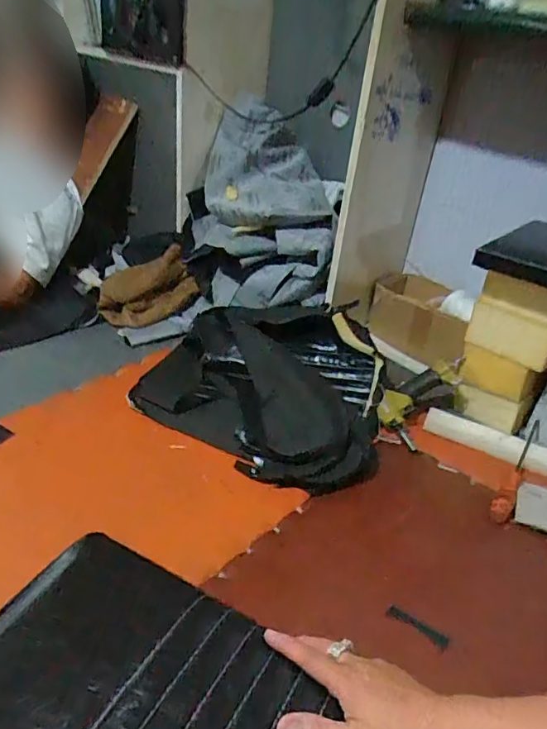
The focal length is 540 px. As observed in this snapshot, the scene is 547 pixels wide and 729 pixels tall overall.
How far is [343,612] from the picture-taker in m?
0.700

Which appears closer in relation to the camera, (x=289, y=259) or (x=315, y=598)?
(x=315, y=598)

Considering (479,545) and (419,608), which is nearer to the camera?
(419,608)

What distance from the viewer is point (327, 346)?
1111 mm

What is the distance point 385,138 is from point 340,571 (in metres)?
0.906

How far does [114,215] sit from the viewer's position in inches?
58.22

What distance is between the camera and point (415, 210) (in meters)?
1.413

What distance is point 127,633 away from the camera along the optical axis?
0.492m

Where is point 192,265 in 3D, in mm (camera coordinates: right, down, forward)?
(-198, -240, 1321)

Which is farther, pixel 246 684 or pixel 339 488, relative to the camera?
pixel 339 488

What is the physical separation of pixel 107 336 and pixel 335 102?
77.9cm

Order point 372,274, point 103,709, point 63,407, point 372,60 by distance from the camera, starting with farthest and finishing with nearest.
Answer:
point 372,274 → point 63,407 → point 372,60 → point 103,709

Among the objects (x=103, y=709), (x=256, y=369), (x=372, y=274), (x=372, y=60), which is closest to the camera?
(x=103, y=709)

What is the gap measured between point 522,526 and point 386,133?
2.716 feet

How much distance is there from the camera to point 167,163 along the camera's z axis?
137.7cm

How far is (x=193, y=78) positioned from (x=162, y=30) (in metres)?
0.112

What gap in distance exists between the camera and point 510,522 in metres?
0.847

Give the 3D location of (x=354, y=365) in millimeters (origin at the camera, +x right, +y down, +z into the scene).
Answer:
(166, 3, 1095)

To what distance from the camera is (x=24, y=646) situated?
0.469 meters

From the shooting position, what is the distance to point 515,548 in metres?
0.801

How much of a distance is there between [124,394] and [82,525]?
0.299 m

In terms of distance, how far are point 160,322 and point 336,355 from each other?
42.4cm

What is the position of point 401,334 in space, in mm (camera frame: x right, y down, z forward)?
(329, -76, 1377)
